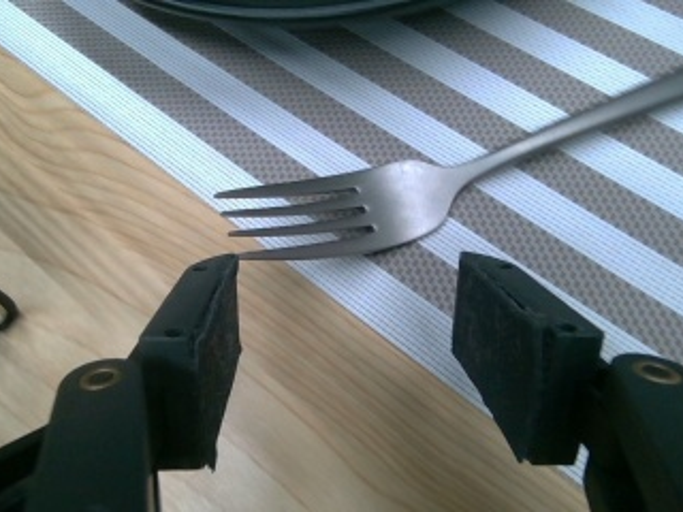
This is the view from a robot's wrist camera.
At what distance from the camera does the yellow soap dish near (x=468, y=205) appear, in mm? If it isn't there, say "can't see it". can't see it
i need the depth for the striped placemat near (x=605, y=246)
[mm]
If it isn't there, say "can't see it". 124
